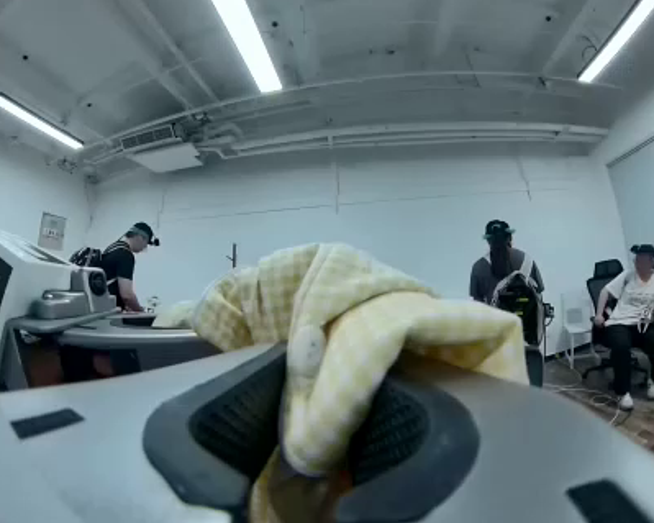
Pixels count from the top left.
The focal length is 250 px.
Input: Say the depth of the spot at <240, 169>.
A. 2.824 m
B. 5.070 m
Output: A.
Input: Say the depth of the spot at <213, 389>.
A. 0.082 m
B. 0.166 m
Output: A.
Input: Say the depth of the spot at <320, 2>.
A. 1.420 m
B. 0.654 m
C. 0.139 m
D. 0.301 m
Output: A.
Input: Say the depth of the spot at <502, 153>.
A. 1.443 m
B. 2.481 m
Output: B.
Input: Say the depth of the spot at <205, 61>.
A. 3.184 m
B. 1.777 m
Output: B.
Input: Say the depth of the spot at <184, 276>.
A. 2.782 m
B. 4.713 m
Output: A.
